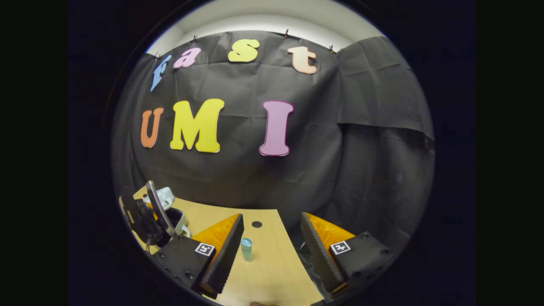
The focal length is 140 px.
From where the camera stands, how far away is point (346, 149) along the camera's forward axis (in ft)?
2.739

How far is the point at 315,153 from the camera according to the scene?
2.772 feet

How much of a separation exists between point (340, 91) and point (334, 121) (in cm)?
28.3

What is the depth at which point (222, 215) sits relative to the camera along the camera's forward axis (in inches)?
28.99

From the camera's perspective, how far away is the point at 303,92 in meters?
0.711

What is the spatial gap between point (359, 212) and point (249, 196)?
70.4cm

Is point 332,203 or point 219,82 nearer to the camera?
point 219,82

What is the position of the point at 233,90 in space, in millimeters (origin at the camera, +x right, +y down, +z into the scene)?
(-201, -481, 665)

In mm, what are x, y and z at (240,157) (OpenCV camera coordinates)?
(-159, -53, 746)

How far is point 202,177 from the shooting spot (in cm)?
75.3

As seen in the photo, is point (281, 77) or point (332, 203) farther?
point (332, 203)

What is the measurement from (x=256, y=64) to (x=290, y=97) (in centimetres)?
33.6

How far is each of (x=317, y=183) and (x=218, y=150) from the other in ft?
2.177

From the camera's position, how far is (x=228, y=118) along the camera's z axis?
2.285ft

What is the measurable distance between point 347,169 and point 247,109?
0.751 meters

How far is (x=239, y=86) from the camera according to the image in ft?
2.179

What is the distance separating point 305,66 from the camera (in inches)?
27.22

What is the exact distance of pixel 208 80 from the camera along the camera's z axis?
2.056 ft

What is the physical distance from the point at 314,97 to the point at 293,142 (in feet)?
1.166

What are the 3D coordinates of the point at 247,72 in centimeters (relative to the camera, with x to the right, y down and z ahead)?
(-12.9, -63.5, 64.9)
